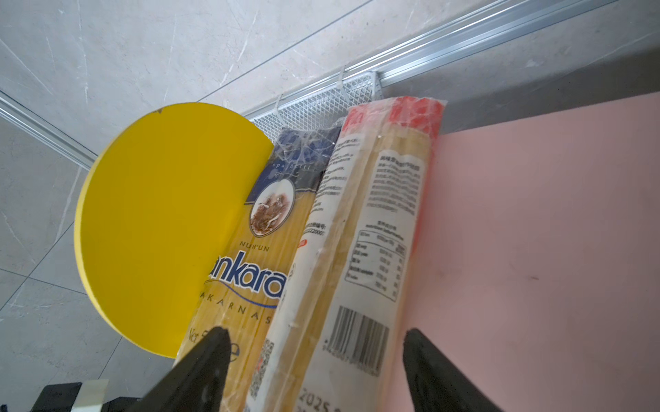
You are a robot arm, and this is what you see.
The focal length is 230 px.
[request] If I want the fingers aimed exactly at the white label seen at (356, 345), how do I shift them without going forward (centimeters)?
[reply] 2.0 cm to the right / 1.5 cm down
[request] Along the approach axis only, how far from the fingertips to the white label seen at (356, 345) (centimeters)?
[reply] 0.6 cm
